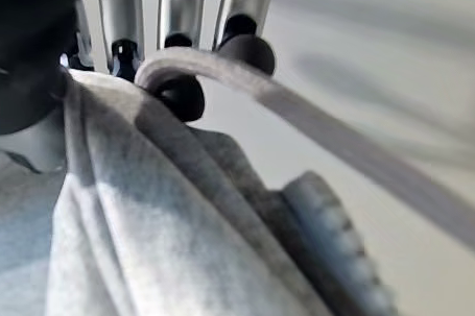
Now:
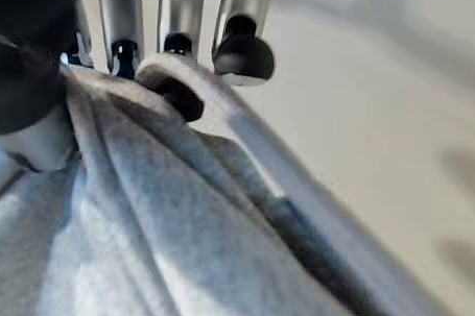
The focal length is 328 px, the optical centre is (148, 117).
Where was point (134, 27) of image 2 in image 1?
on the gripper
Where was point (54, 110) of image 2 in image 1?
on the gripper
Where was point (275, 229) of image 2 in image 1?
on the gripper
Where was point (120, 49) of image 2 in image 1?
on the gripper
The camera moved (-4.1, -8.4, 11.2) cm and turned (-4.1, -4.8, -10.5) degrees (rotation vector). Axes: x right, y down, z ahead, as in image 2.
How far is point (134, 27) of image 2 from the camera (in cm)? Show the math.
Match in image 1: it moves with the camera, so can't triangulate
Depth by eye ≈ 14.5 cm
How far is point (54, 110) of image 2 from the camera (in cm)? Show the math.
Match in image 1: it moves with the camera, so can't triangulate
Depth by eye ≈ 8.1 cm
